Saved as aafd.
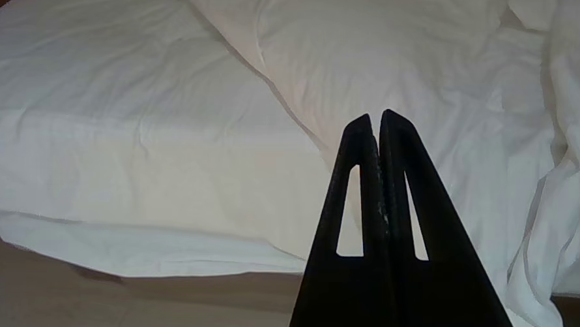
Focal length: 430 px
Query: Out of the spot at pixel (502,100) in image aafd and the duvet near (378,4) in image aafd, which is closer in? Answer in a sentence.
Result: Between the spot at pixel (502,100) in image aafd and the duvet near (378,4) in image aafd, the one closer to the camera is the spot at pixel (502,100) in image aafd.
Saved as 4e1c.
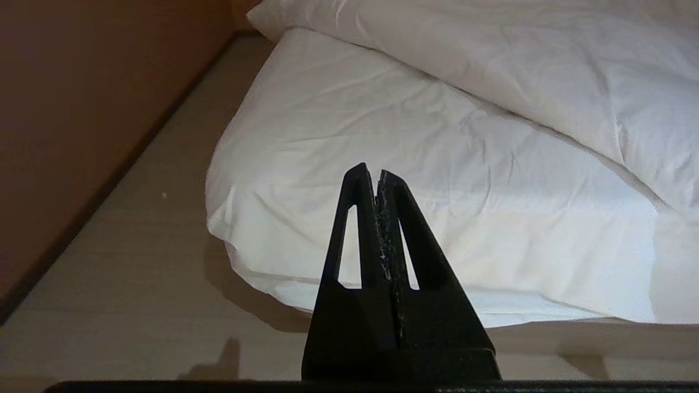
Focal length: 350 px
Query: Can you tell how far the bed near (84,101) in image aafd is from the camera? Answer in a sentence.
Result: The depth at the bed near (84,101) in image aafd is 555 mm.
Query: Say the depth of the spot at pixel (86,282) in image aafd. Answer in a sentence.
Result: Relative to the camera, the spot at pixel (86,282) in image aafd sits at a depth of 1009 mm.
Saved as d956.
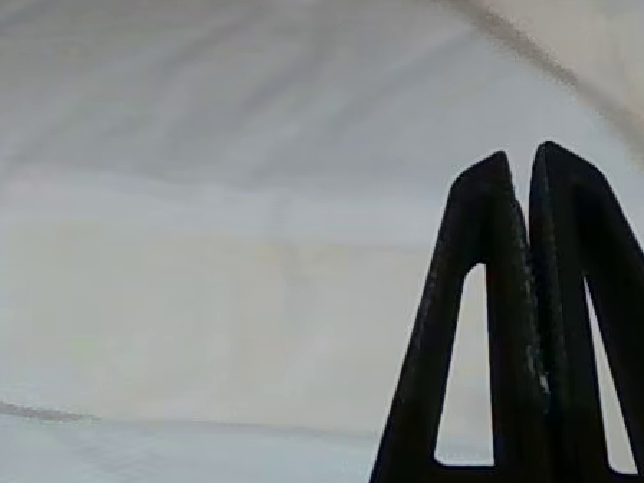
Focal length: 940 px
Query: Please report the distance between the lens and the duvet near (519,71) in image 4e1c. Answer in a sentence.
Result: From the lens, the duvet near (519,71) in image 4e1c is about 503 mm away.
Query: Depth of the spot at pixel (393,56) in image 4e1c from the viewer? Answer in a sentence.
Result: The spot at pixel (393,56) in image 4e1c appears at a camera distance of 685 mm.
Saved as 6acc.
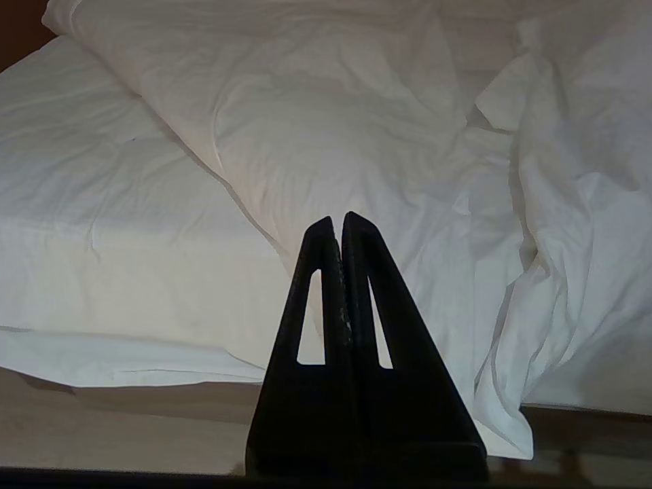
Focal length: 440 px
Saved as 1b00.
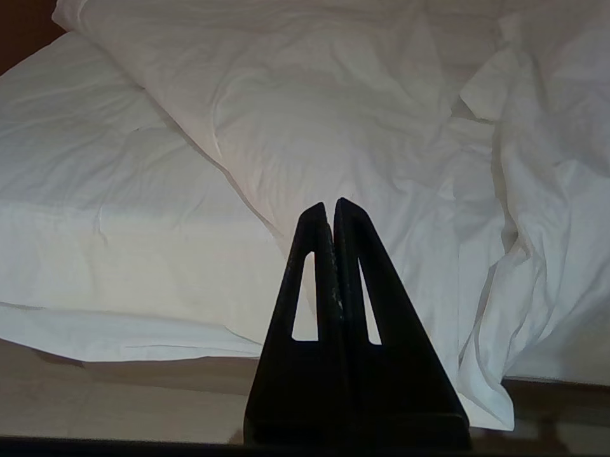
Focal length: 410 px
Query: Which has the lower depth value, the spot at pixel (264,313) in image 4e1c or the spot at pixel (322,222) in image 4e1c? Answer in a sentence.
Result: When the spot at pixel (264,313) in image 4e1c and the spot at pixel (322,222) in image 4e1c are compared by distance to the camera, the closer is the spot at pixel (322,222) in image 4e1c.
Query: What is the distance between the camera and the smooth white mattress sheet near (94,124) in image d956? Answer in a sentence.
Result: The depth at the smooth white mattress sheet near (94,124) in image d956 is 525 mm.
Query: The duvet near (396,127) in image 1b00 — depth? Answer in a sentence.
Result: From the lens, the duvet near (396,127) in image 1b00 is about 500 mm away.
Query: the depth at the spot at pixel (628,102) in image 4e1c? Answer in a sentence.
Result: From where the picture was taken, the spot at pixel (628,102) in image 4e1c is about 433 mm away.
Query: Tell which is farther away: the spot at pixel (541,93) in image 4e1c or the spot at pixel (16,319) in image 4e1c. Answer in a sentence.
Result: Of the spot at pixel (541,93) in image 4e1c and the spot at pixel (16,319) in image 4e1c, the camera is farther from the spot at pixel (16,319) in image 4e1c.
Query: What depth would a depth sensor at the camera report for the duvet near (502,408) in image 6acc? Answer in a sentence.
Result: The camera is separated from the duvet near (502,408) in image 6acc by 359 mm.
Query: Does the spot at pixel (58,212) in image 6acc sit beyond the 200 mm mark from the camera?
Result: yep
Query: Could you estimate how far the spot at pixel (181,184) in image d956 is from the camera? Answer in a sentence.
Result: The z-distance from the camera to the spot at pixel (181,184) in image d956 is 500 mm.
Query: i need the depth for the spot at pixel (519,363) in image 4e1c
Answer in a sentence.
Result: Looking through the camera, the spot at pixel (519,363) in image 4e1c is about 818 mm away.
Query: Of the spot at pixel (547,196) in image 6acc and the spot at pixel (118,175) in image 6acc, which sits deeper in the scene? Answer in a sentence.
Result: Seen from the camera, of the spot at pixel (547,196) in image 6acc and the spot at pixel (118,175) in image 6acc the further one is the spot at pixel (118,175) in image 6acc.
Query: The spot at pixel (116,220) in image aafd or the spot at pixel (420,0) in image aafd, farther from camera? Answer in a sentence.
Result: Of the pair the spot at pixel (116,220) in image aafd and the spot at pixel (420,0) in image aafd, the one farther out is the spot at pixel (116,220) in image aafd.
